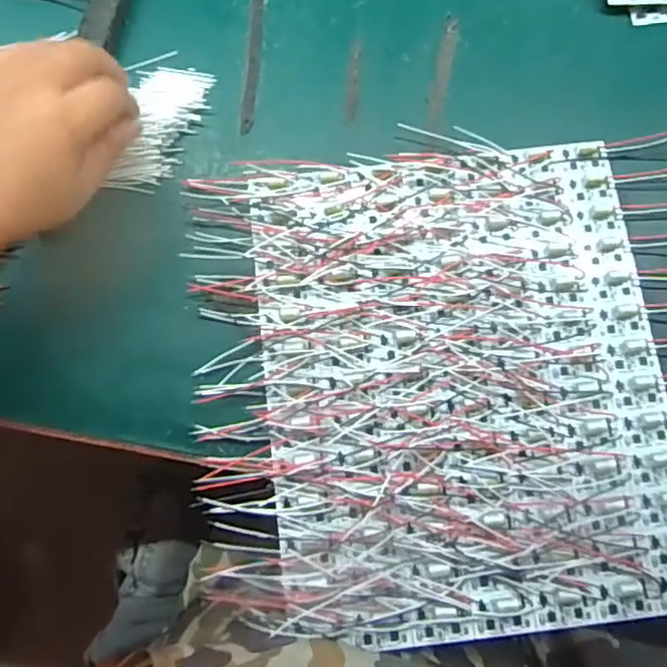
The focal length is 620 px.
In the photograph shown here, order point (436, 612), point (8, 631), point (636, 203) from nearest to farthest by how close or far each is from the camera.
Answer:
point (436, 612), point (636, 203), point (8, 631)

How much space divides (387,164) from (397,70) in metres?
0.077

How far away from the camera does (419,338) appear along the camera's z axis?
38.9cm

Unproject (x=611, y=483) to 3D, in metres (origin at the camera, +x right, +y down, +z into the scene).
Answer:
(0.166, 0.089, 0.379)

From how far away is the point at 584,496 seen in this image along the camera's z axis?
0.377 m

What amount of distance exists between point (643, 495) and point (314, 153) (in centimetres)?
29.7

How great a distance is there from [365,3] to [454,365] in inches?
10.66

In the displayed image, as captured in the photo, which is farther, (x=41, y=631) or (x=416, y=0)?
(x=41, y=631)

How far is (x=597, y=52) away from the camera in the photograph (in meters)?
0.429

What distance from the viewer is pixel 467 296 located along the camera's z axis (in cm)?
39.1

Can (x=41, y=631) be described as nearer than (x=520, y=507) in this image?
No

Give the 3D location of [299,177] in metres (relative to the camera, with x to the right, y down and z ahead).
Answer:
(-0.023, -0.106, 0.407)

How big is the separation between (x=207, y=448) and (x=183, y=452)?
0.014 m

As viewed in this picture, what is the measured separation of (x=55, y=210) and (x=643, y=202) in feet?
1.209

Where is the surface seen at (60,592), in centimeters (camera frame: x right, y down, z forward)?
(-50.4, 47.4, 119.3)

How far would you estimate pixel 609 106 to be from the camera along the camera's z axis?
16.76 inches

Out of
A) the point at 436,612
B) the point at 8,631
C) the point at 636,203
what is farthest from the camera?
the point at 8,631

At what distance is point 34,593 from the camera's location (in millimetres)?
1170

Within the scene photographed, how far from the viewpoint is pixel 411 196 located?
0.404 meters

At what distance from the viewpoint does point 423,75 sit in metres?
0.422

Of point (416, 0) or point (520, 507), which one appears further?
point (416, 0)

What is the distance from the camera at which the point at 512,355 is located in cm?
38.6

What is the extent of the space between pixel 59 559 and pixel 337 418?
103.1cm
